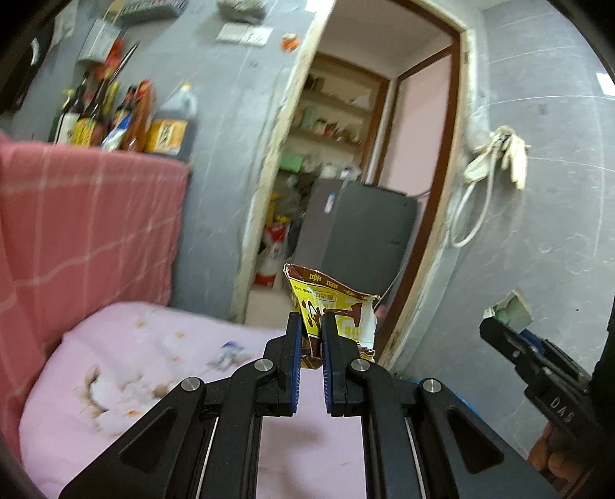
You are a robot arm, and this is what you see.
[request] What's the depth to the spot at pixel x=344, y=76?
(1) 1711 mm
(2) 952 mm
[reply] 1
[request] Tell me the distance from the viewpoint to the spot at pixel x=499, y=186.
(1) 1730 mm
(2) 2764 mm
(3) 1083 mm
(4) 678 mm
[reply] 4
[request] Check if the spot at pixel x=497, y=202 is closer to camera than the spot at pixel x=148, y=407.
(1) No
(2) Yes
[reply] 1
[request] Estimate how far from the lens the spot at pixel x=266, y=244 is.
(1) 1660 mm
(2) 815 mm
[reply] 1
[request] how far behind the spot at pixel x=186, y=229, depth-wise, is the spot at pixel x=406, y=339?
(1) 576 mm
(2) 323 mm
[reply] 2
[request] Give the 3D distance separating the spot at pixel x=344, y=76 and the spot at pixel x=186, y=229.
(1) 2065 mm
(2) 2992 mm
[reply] 1
